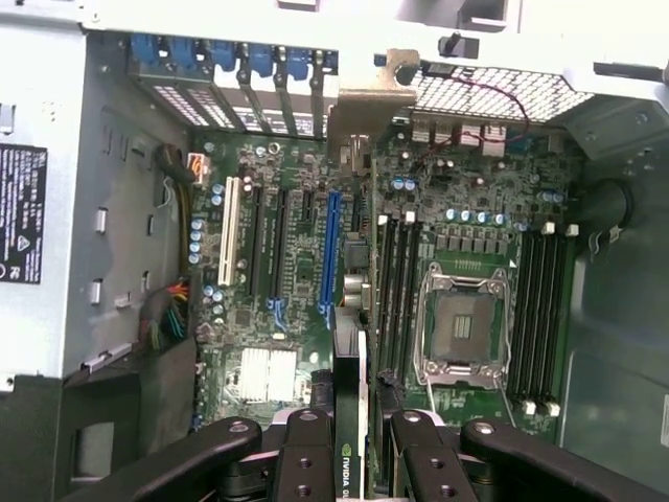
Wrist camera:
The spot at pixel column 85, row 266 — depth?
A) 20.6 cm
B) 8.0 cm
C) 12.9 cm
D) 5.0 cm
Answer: A
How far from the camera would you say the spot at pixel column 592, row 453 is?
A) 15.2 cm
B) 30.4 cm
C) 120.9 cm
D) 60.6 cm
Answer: B
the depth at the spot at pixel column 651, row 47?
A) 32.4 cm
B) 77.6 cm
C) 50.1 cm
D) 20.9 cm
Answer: D
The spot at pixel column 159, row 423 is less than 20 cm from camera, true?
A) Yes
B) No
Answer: B
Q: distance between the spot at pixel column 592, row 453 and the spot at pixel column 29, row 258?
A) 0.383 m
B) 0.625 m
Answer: A
